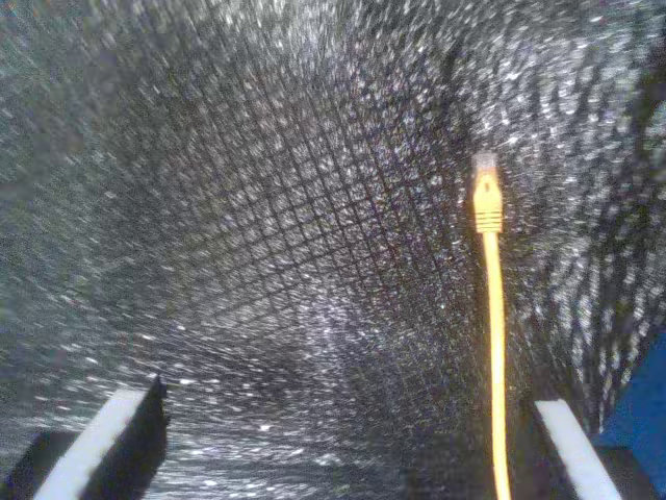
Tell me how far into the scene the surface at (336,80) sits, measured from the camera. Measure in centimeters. Around 29 centimeters.
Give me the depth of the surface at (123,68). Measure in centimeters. Around 29 centimeters.
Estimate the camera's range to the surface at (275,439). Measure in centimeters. Around 32 centimeters.
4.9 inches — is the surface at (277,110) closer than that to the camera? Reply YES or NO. NO.
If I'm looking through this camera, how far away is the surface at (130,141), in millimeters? Around 296 millimeters.
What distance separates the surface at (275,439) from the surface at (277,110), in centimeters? Around 16 centimeters.
